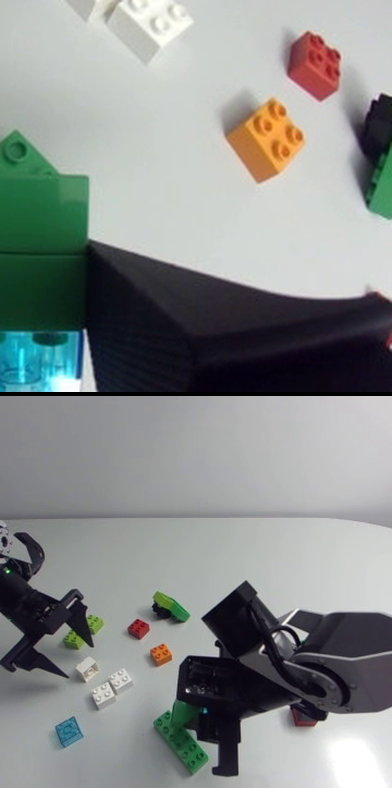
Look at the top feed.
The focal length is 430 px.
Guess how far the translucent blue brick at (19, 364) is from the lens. Somewhere near 9.2 centimetres.
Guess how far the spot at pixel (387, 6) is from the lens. Somewhere near 40.5 centimetres.
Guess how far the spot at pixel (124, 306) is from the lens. Somewhere near 7.3 centimetres.
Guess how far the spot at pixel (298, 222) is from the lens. Somewhere near 24.5 centimetres.
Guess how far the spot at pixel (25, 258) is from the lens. Somewhere near 9.2 centimetres.
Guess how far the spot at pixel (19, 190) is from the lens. Somewhere near 9.2 centimetres.
